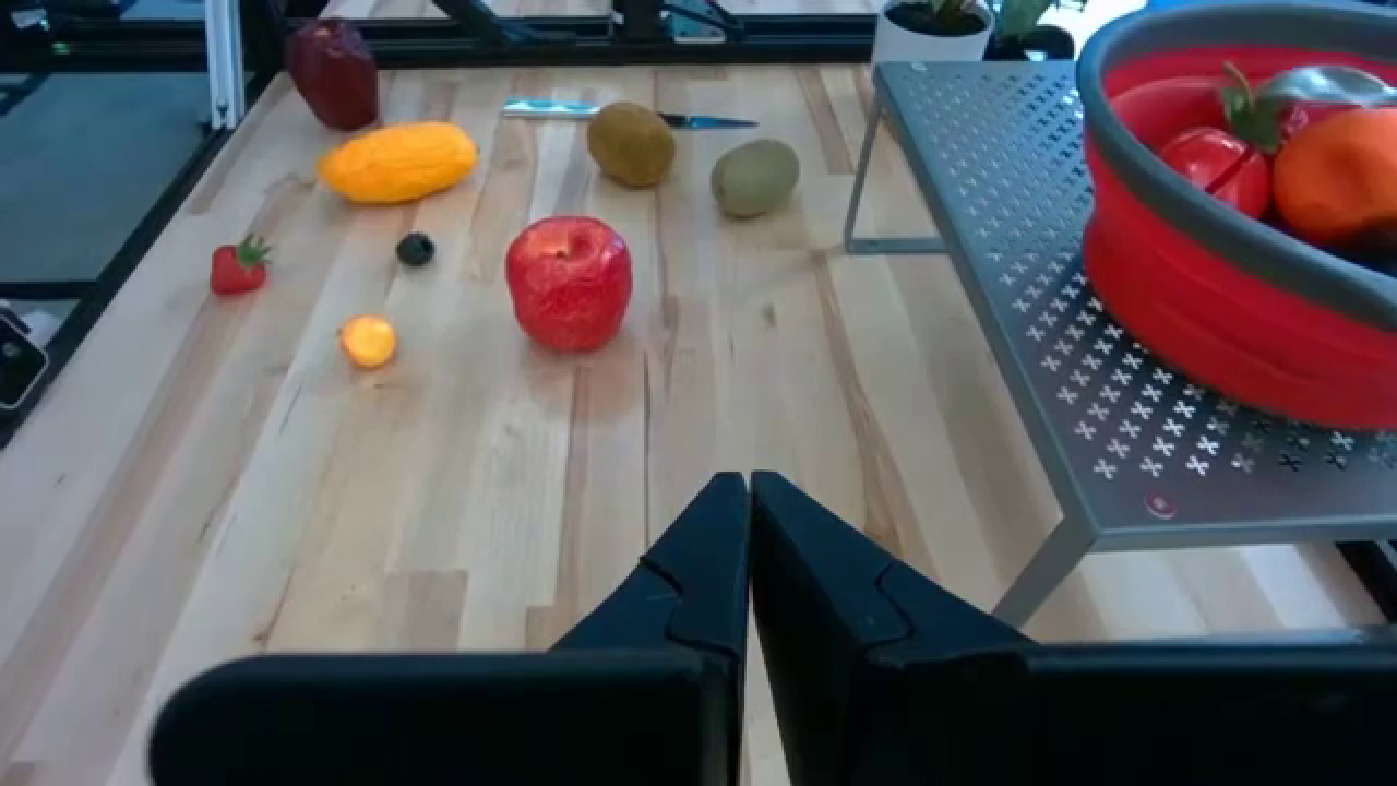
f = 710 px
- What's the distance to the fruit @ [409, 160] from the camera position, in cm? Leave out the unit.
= 52.8
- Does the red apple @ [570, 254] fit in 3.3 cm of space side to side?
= No
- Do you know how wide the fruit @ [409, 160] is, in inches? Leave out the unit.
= 2.2
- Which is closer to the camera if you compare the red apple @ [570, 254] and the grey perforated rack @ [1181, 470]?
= grey perforated rack
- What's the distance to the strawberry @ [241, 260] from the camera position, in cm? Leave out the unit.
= 47.7
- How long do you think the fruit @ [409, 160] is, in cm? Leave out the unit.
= 10.8
